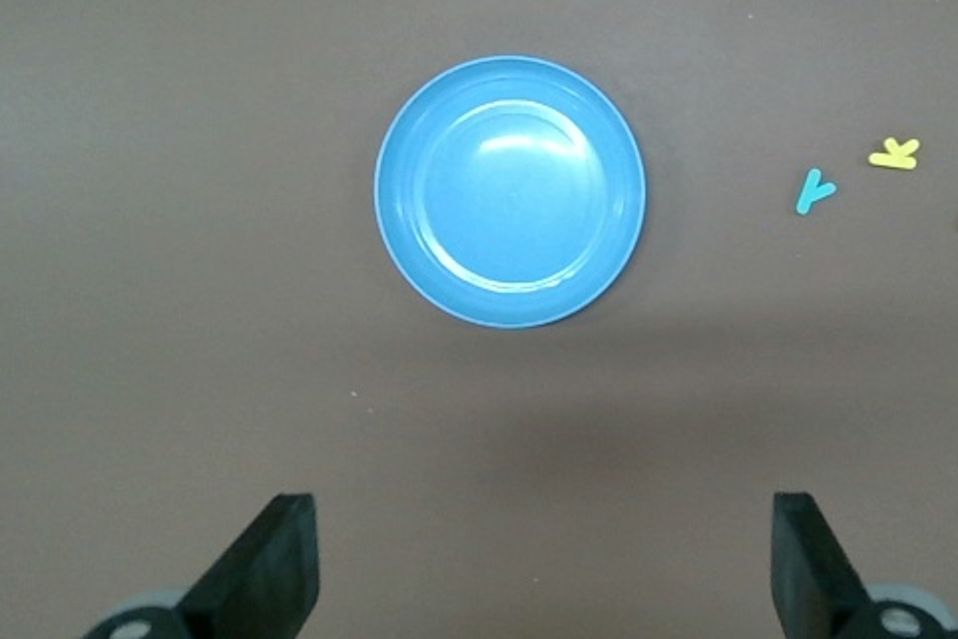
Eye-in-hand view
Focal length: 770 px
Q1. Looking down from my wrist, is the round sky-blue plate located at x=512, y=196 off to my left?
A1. yes

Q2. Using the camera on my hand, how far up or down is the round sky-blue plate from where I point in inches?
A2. The round sky-blue plate is 1.7 inches up.

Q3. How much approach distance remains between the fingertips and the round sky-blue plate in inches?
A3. The round sky-blue plate: 16.5 inches.

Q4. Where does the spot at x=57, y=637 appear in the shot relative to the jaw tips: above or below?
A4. The spot at x=57, y=637 appears below the jaw tips in the shot.

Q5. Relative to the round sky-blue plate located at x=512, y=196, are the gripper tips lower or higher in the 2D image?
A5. The gripper tips are lower in the 2D image.

